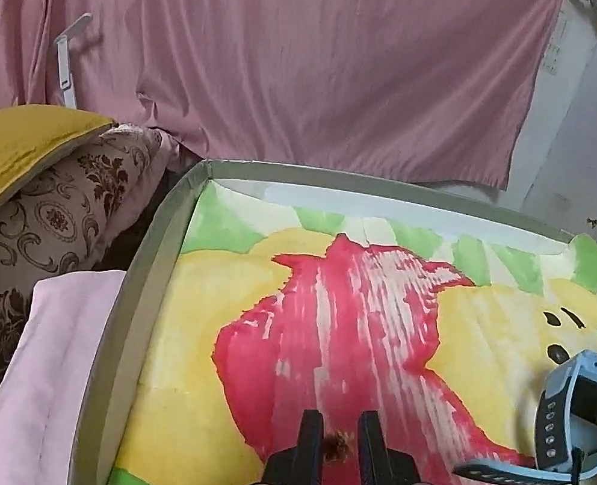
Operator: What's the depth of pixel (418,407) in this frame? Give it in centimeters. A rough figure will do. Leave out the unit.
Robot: 15
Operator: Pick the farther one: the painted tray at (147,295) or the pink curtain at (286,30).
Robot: pink curtain
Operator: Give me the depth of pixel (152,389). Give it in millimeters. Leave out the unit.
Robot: 139
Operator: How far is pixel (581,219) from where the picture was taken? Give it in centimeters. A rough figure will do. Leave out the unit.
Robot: 106
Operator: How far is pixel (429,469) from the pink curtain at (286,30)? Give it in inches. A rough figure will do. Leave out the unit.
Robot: 45
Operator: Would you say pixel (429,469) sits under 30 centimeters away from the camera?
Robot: yes
